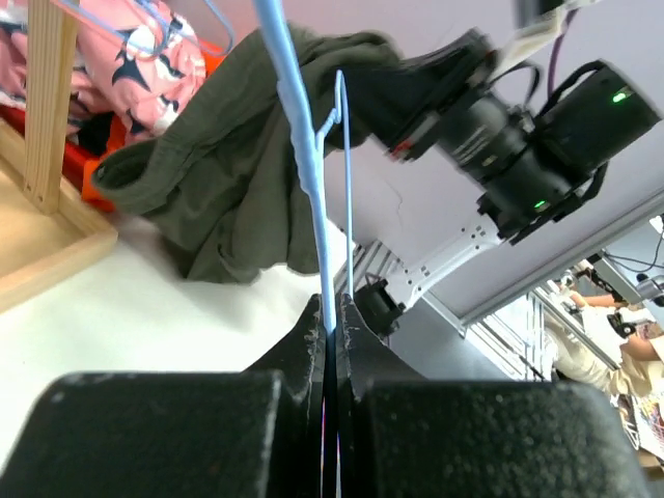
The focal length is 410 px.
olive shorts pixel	(229, 167)
